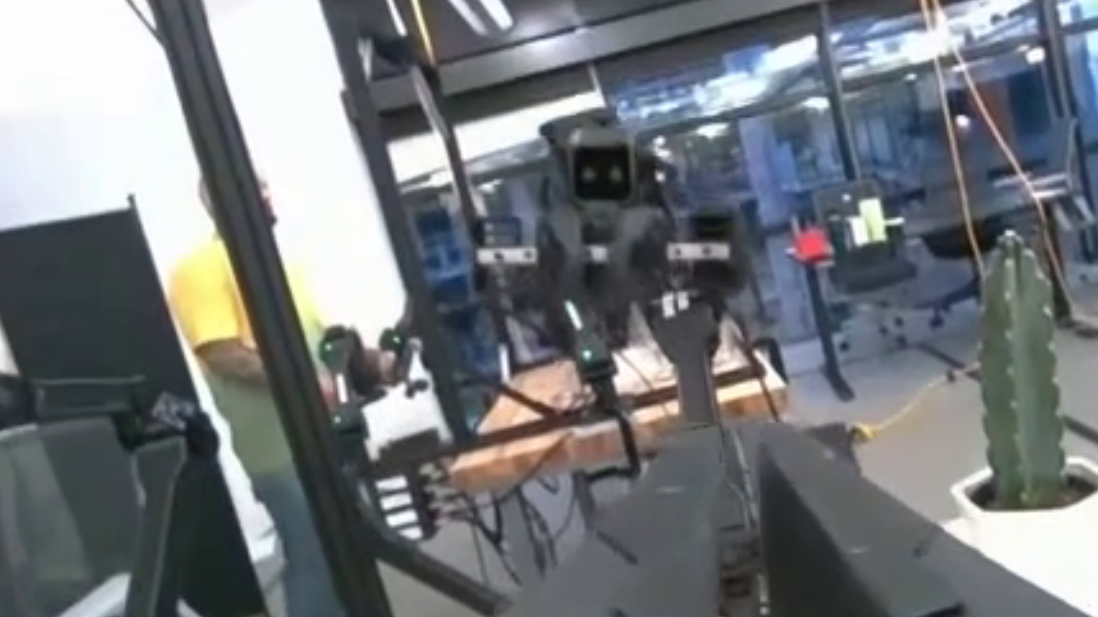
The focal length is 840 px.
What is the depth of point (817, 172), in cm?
497.3
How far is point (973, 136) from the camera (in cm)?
486.5
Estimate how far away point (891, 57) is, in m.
4.819
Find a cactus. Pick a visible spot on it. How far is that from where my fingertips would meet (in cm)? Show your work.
Where the fingertips would meet: pixel (755, 463), depth ≈ 10.9 cm
Cactus: pixel (1017, 303), depth ≈ 69.0 cm
Ahead = object depth - fingertip depth = 69.0 - 10.9 = 58.1 cm
Right of the fingertips ≈ 27.4 cm
Down from the fingertips ≈ -3.4 cm
Straight-line distance = √(ahead² + right² + down²) = √(58.1² + 27.4² + (-3.4)²) = 64.3 cm
